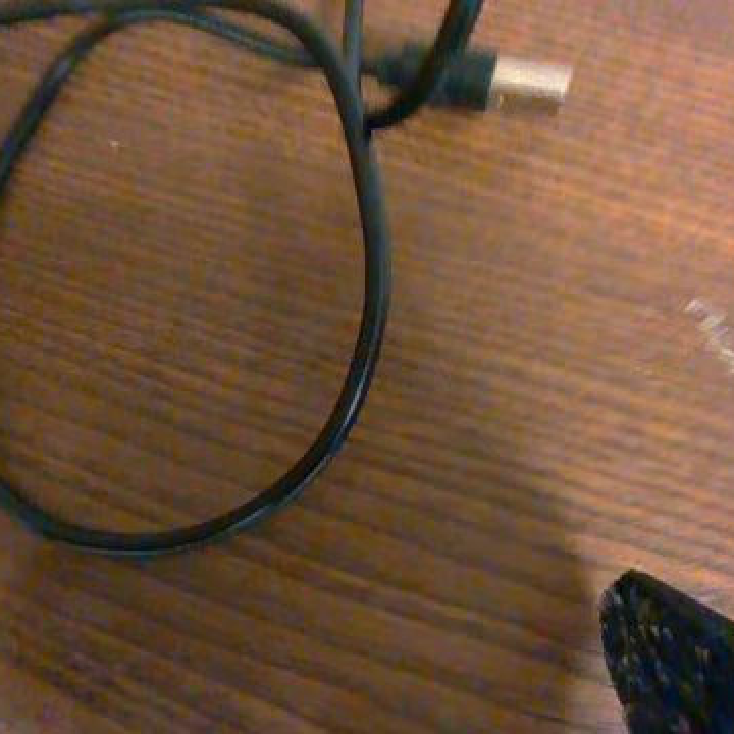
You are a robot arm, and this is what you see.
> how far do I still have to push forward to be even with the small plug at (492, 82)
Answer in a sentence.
The axial distance from the jaws to the small plug at (492, 82) is 0.063 m.
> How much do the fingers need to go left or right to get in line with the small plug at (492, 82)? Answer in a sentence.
The sideways correction needed to align the end effector with the small plug at (492, 82) is 0.036 m to the right.
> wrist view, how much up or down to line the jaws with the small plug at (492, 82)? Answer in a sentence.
In the wrist camera image, the vertical offset of the small plug at (492, 82) from the gripper's pointing line is 0.066 m up.
